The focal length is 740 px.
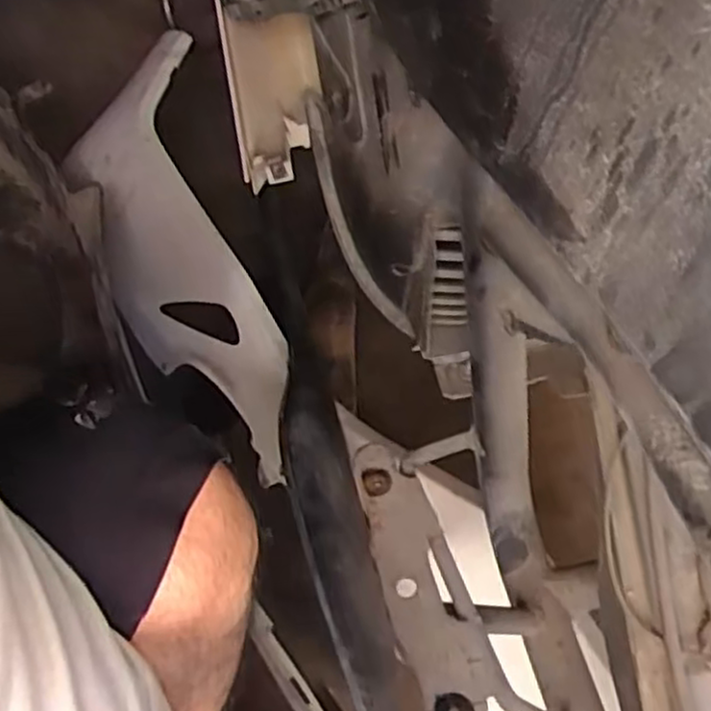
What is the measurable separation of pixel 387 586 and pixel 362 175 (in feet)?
0.972

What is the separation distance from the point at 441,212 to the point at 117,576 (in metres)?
0.350

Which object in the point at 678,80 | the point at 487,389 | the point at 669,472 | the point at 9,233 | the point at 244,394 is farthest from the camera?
the point at 9,233

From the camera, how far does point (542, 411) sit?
2.768 ft

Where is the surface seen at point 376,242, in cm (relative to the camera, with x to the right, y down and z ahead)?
(1.7, -9.2, 60.5)

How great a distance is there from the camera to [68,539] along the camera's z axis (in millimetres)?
280

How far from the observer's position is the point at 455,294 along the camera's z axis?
605 millimetres

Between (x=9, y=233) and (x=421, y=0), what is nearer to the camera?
(x=421, y=0)

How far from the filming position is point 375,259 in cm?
62.8

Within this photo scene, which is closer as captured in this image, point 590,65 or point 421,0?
point 590,65

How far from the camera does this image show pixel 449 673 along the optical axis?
0.431 meters

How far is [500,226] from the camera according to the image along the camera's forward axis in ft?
1.344

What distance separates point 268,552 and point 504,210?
1.633 feet

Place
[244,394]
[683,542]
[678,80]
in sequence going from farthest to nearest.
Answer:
[244,394], [683,542], [678,80]

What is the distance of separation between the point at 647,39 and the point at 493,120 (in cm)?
9.0

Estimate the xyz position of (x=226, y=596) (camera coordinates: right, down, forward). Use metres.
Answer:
(-0.058, 0.108, 0.333)

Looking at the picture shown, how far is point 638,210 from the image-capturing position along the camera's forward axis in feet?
1.041

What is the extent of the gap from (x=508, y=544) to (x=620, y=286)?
29.5 centimetres

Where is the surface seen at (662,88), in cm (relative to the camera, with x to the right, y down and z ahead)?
(12.1, -10.5, 29.2)

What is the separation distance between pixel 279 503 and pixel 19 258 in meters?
0.556

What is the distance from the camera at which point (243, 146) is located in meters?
0.526

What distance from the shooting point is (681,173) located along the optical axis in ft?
0.979
